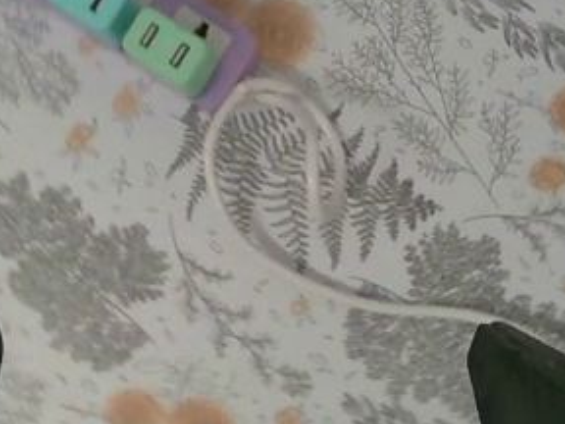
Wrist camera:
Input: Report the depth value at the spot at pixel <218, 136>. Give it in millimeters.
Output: 452
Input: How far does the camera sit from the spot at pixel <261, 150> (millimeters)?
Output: 451
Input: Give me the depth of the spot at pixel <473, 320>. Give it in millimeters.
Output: 438
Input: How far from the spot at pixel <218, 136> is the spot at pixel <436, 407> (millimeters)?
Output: 201
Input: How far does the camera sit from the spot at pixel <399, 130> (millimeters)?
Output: 450
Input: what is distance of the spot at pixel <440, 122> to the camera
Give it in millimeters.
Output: 450
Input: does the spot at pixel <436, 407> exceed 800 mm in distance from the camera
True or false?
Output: false
